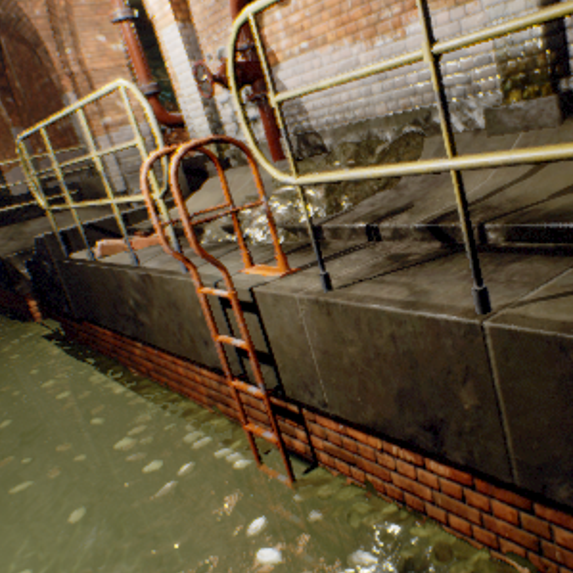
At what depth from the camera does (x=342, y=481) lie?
358 cm

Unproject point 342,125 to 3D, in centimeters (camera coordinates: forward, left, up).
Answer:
(590, -57, 155)

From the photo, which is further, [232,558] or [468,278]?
[232,558]

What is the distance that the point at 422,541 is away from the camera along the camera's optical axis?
3109 millimetres

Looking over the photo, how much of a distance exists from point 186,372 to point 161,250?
1264 millimetres

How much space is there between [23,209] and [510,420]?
17518 mm

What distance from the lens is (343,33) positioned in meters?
5.55

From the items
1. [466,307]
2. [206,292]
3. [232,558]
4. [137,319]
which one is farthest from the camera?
[232,558]

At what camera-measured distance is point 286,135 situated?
283cm

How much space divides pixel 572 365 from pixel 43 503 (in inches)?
497

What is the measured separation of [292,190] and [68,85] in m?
7.79

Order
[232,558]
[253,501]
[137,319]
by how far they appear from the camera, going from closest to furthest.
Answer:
[253,501]
[137,319]
[232,558]

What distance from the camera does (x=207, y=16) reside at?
7418mm

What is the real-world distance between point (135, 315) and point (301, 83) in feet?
9.27

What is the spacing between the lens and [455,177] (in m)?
2.03

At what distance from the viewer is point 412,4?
475 cm

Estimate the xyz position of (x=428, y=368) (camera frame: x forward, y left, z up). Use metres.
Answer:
(2.43, -0.58, -0.34)

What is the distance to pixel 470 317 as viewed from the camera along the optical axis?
7.05 ft

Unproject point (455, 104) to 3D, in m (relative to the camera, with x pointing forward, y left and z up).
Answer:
(4.61, -1.33, 1.42)

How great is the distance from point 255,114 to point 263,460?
4.26m

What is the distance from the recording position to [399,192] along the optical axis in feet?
14.4

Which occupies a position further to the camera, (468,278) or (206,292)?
(206,292)

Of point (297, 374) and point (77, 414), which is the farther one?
point (77, 414)
